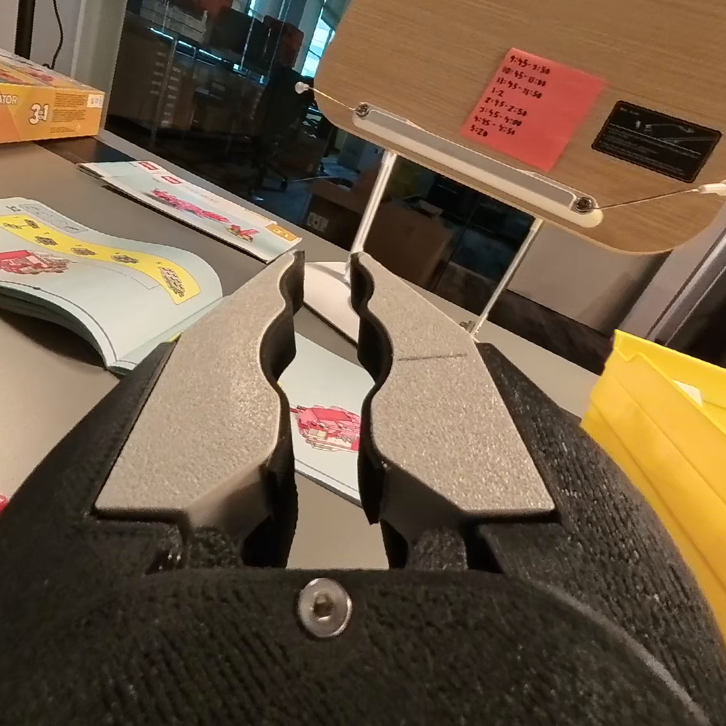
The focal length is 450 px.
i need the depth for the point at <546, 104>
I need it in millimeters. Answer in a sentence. Its depth is about 332 millimeters.
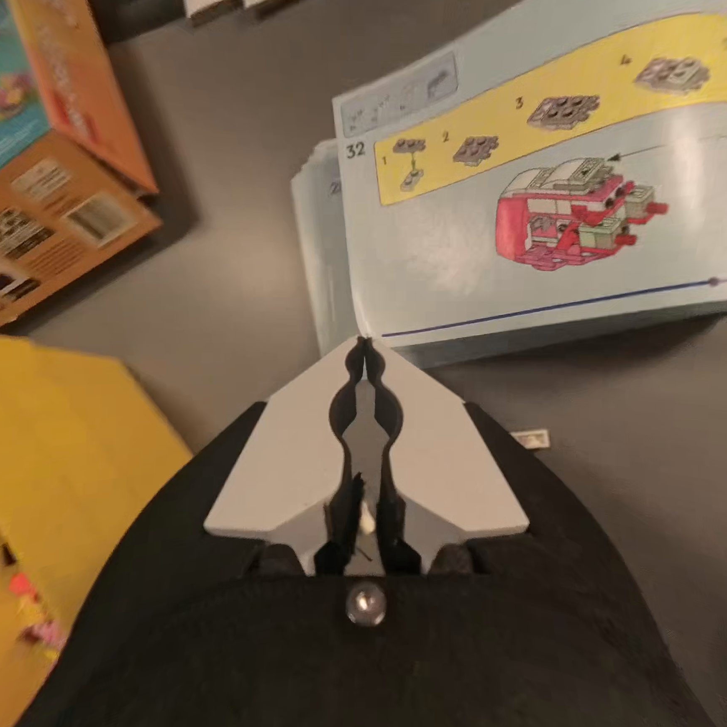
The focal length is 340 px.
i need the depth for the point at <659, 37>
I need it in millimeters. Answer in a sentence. Its depth is about 118 millimeters.
